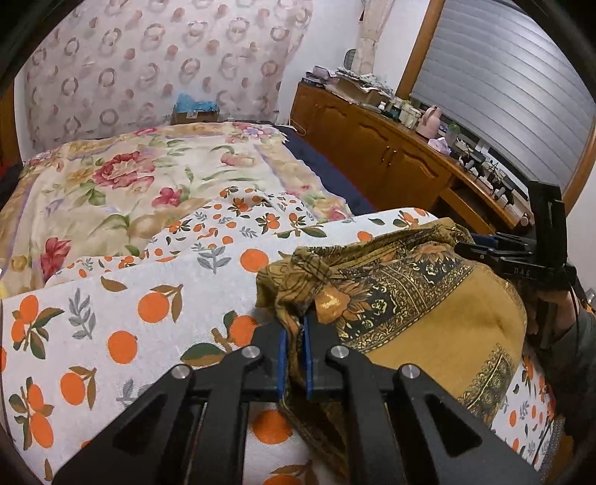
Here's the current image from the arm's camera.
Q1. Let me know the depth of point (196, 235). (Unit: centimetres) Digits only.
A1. 48.6

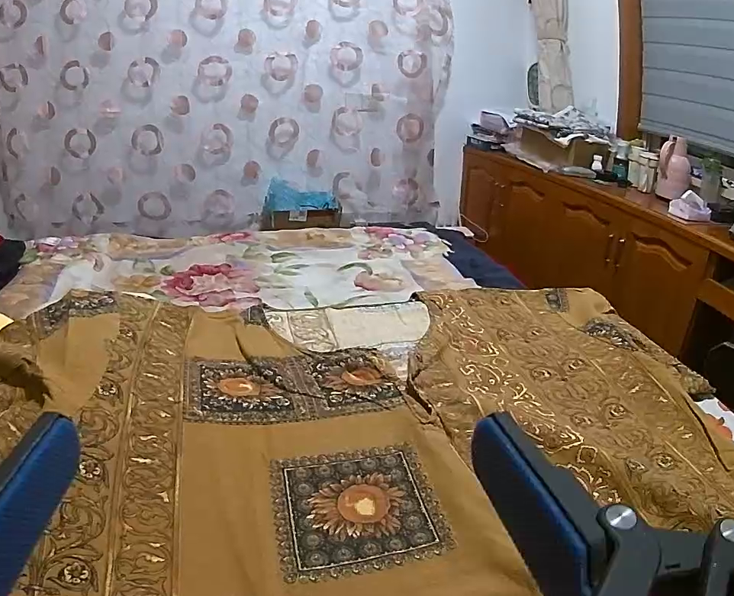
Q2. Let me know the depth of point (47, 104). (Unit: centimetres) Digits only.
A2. 160.9

